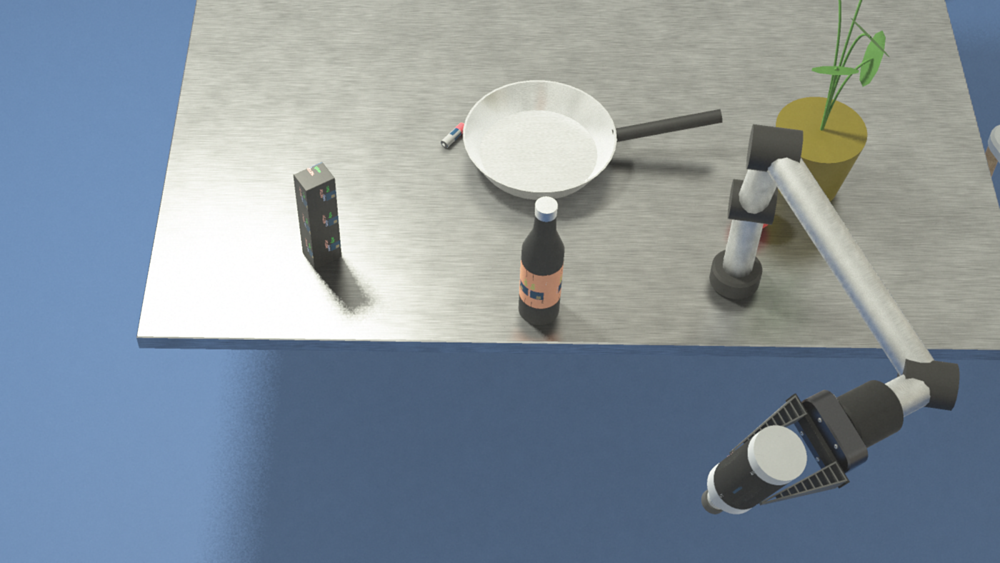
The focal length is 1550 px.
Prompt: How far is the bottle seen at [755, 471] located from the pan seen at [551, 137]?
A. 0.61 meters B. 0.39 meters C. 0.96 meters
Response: C

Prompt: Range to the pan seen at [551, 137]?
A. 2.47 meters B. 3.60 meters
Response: A

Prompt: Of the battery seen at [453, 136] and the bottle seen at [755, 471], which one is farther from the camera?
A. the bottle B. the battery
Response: B

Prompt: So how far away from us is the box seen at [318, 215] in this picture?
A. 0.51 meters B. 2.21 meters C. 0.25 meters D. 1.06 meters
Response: B

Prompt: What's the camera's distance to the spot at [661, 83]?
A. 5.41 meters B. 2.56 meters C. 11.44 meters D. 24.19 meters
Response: B

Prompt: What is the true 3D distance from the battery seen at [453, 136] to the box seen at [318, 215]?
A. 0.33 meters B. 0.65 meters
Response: A

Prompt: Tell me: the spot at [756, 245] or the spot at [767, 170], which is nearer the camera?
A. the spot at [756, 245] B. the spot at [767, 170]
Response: B

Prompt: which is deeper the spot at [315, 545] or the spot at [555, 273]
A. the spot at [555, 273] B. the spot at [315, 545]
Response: B

